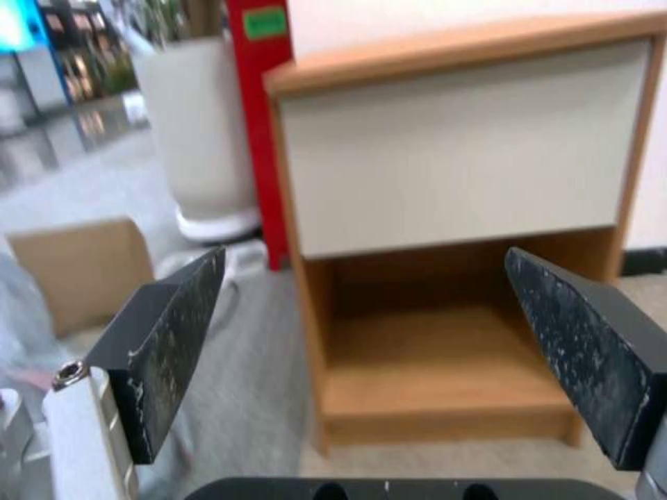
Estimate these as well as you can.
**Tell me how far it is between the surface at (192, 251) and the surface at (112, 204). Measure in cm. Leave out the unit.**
84.8

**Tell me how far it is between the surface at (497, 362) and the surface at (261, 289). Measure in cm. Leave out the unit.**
60.4

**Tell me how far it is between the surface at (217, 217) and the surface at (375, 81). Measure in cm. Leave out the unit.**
82.1

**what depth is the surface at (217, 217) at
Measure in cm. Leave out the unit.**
105.4

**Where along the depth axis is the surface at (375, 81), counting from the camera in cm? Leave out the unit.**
34.1

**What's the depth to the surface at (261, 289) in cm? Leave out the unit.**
93.1

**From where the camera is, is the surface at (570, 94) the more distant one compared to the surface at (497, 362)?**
no

